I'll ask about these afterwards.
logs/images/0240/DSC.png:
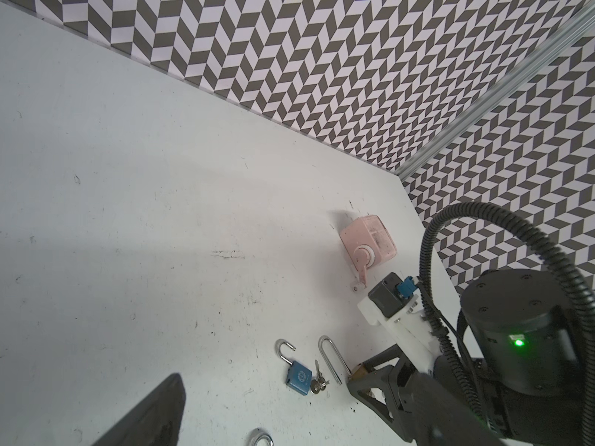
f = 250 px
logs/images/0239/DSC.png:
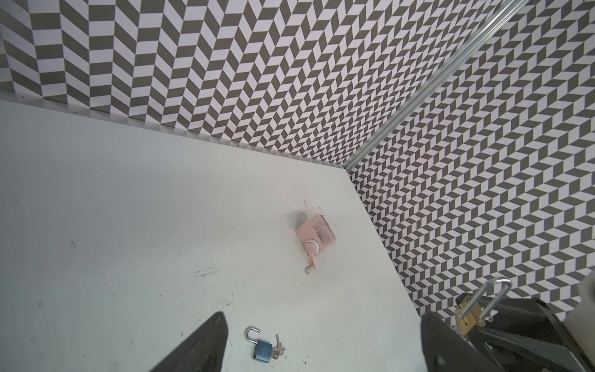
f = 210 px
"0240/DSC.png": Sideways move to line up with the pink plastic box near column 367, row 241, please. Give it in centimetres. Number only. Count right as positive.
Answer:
+12.1
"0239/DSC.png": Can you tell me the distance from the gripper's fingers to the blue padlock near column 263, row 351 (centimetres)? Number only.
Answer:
30.4
